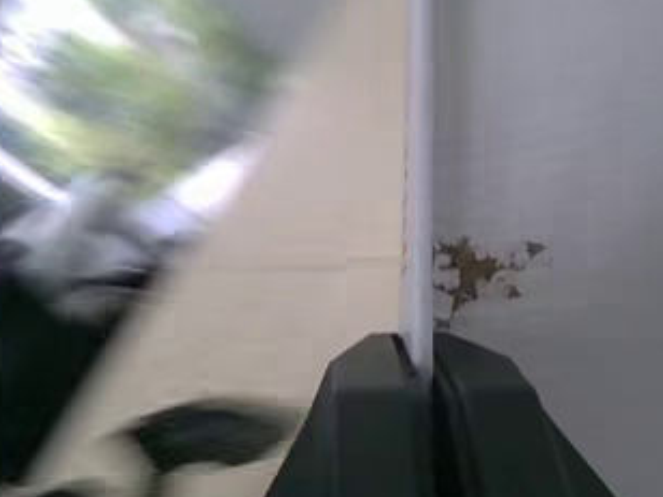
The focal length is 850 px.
[request] What's the camera's distance to pixel column 517, row 97?
A. 25.5 cm
B. 8.2 cm
C. 17.5 cm
D. 12.0 cm
[reply] D
[request] Please report the distance between the lens and pixel column 582, row 242.
A. 23.6 cm
B. 11.4 cm
[reply] B
[request] Range to pixel column 562, row 89?
A. 43.0 cm
B. 18.4 cm
C. 12.1 cm
D. 28.1 cm
[reply] C
[request] Depth to pixel column 504, row 179, please.
A. 11.5 cm
B. 7.5 cm
[reply] A
